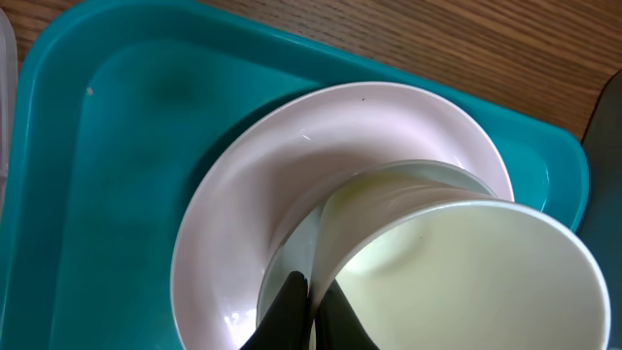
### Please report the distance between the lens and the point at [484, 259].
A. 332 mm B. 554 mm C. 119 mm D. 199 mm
C. 119 mm

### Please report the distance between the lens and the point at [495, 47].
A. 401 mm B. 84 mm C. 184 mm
C. 184 mm

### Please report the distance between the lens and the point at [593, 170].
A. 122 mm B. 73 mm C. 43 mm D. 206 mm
D. 206 mm

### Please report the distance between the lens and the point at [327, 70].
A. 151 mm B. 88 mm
A. 151 mm

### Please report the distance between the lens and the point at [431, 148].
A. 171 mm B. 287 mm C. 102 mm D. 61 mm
A. 171 mm

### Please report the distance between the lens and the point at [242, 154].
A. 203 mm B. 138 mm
B. 138 mm

